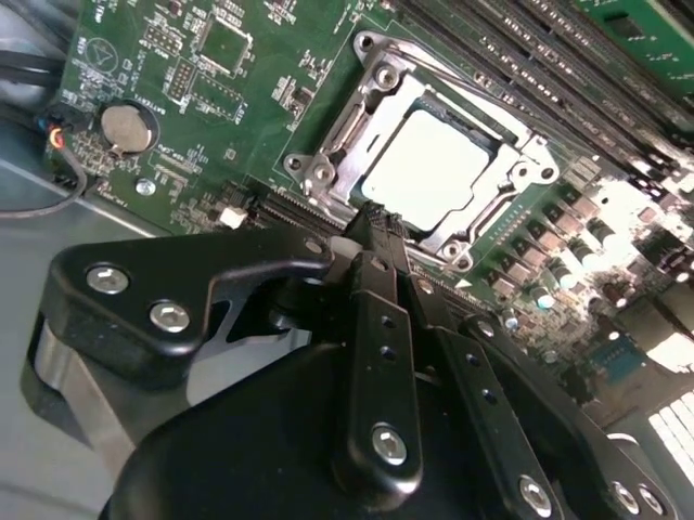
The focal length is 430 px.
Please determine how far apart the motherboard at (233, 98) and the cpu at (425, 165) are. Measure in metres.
0.082
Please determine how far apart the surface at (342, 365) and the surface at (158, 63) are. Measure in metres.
0.148
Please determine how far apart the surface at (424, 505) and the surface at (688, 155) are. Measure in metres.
0.179
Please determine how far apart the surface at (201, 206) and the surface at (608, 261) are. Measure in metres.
0.197
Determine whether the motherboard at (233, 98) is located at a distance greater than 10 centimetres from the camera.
Yes
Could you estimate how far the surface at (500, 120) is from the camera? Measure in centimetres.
17.3
